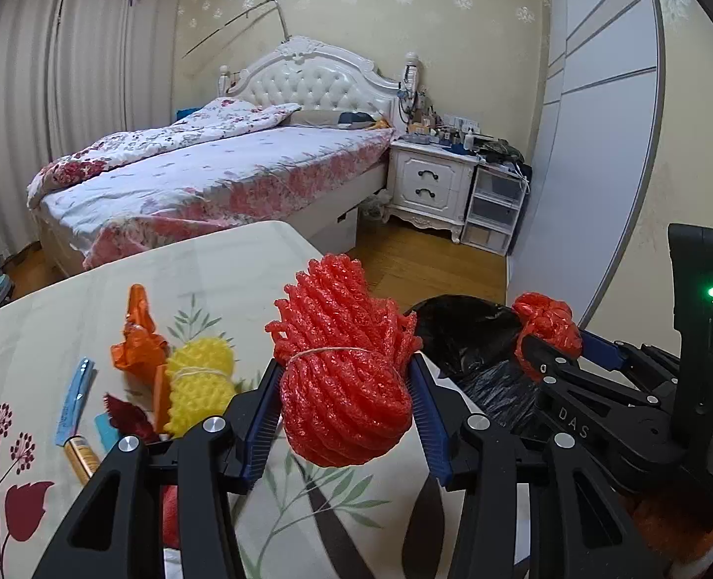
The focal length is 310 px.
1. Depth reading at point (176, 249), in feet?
1.2 feet
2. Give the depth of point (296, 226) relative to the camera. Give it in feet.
3.7 feet
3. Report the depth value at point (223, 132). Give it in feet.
4.6 feet
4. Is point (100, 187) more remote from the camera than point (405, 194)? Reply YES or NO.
NO
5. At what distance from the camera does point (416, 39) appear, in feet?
5.2 feet
